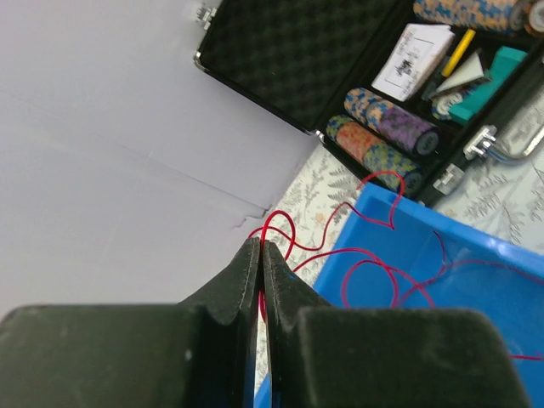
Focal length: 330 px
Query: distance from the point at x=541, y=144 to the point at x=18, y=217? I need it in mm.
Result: 643 millimetres
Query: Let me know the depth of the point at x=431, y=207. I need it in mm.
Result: 357 millimetres
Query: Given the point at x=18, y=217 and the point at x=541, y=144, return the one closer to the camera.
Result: the point at x=541, y=144
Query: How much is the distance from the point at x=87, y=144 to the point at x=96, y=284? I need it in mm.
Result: 259 millimetres
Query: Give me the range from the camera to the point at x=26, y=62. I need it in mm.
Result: 396 millimetres
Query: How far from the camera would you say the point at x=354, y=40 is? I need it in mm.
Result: 464 millimetres
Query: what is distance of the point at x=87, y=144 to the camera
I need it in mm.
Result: 465 millimetres
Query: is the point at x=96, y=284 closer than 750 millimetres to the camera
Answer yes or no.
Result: yes
